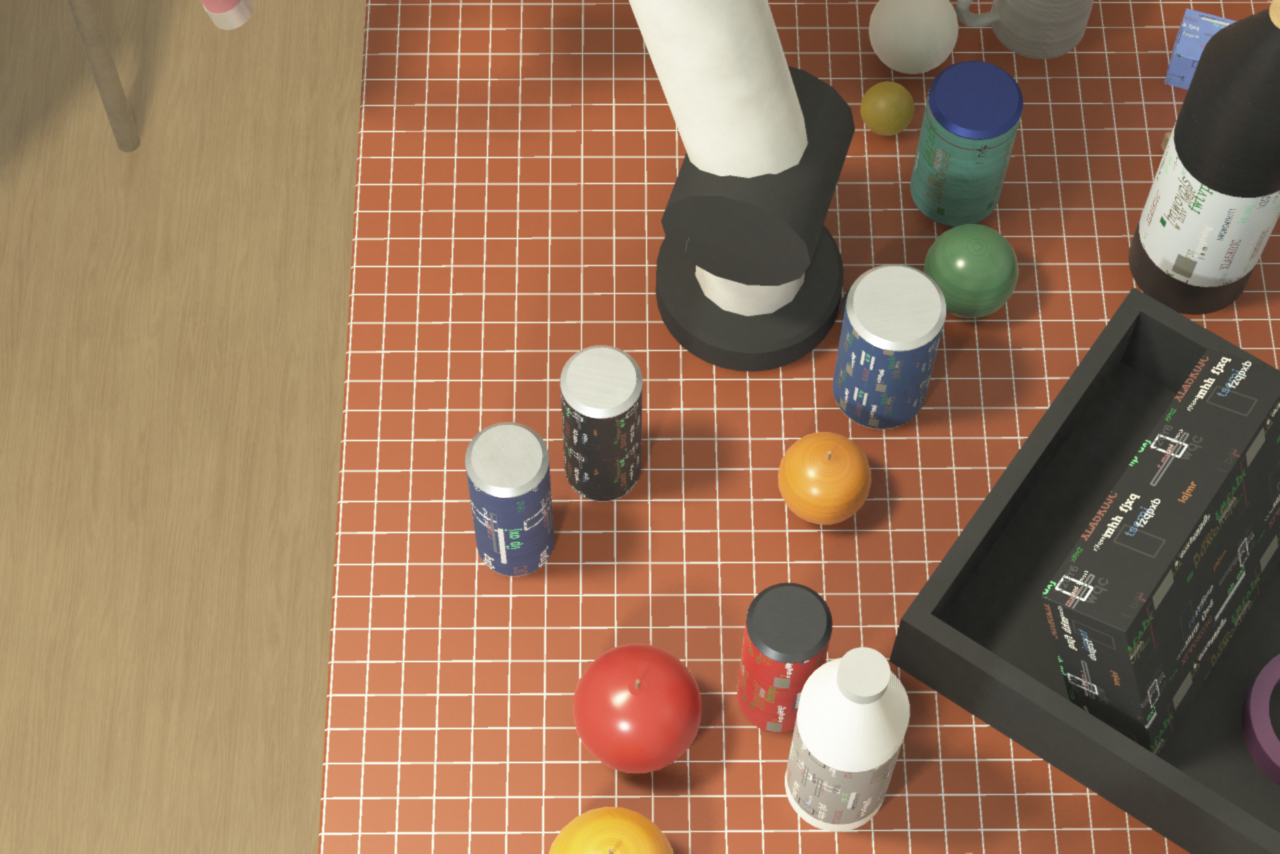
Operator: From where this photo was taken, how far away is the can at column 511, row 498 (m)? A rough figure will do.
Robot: 1.5
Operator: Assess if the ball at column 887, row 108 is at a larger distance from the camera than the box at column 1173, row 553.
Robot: yes
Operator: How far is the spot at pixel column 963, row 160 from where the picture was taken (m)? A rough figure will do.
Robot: 1.6
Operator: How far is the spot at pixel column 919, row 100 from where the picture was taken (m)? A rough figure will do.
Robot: 1.7
